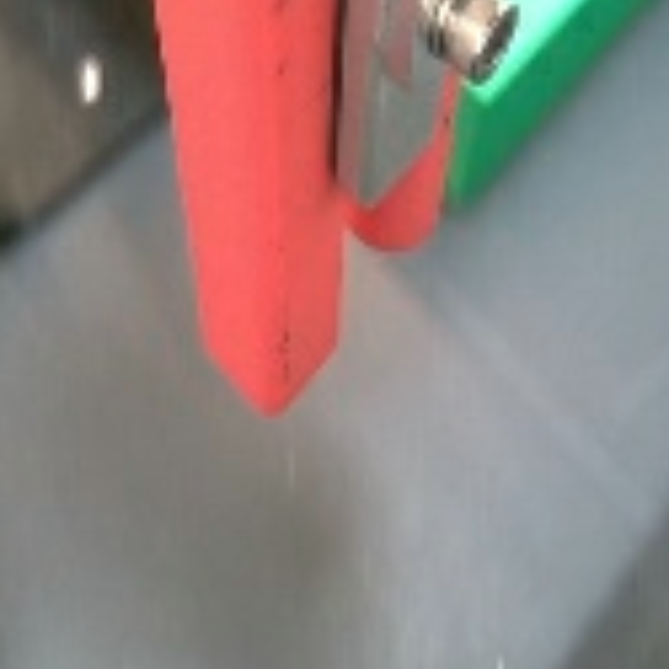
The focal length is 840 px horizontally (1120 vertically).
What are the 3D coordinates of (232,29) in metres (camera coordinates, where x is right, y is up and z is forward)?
(-0.013, 0.029, 0.105)

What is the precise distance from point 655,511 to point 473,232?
0.314ft

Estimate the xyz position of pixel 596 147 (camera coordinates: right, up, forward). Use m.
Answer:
(0.105, 0.057, 0.338)

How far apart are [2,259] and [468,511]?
0.178m

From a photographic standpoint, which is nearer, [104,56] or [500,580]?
[500,580]

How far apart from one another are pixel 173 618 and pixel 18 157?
0.146m

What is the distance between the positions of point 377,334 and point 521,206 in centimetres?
7.3

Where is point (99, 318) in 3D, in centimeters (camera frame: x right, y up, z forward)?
(-8.4, 0.4, 29.4)

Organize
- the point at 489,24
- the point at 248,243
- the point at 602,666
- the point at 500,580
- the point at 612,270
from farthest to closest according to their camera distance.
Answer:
the point at 612,270
the point at 500,580
the point at 602,666
the point at 248,243
the point at 489,24

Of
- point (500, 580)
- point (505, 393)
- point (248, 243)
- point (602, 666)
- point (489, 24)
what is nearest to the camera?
point (489, 24)

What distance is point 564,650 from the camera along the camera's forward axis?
0.860 feet

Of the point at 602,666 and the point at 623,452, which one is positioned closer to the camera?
the point at 602,666

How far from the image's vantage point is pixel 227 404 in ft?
0.934

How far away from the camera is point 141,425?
0.279 meters

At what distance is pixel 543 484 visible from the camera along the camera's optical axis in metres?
0.282

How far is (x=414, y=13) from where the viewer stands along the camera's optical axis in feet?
0.353

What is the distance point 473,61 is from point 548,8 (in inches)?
8.11

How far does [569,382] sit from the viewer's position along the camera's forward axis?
297 mm

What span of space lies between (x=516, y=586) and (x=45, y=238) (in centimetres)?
18.8

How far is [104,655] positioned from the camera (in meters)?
0.251

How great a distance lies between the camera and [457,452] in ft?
0.932

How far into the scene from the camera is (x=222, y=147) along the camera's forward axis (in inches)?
4.83

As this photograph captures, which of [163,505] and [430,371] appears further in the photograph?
[430,371]
